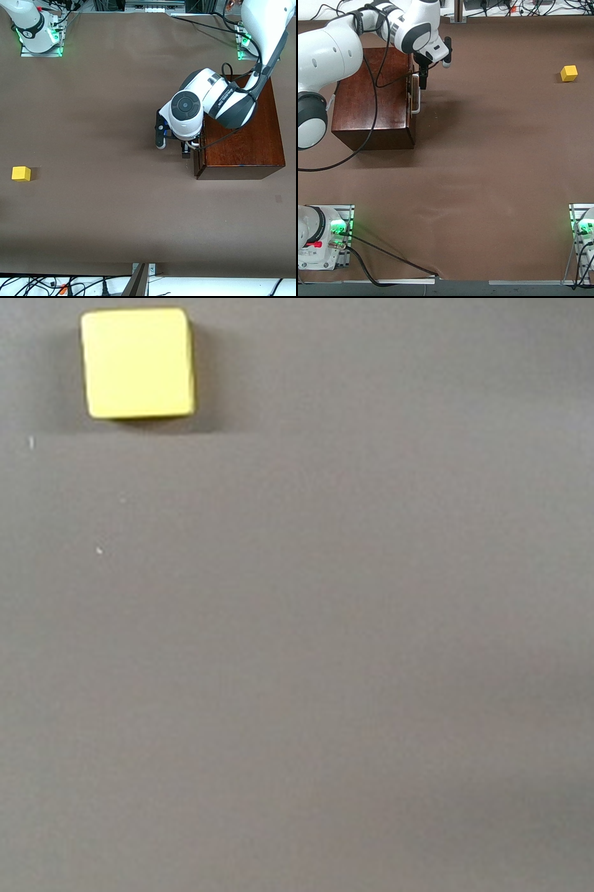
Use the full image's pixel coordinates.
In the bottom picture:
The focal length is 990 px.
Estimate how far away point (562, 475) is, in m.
0.54
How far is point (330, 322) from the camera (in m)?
0.52
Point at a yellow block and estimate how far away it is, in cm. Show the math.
Pixel: (141, 363)
Edges: (82, 364), (192, 364)
Span in the image = 192 - 82 = 110 px
Real span ≈ 5.2 cm
Depth = focal length · real span / span in the image = 990 · 5.2 / 110 = 46.8 cm
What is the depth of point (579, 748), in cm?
57.7
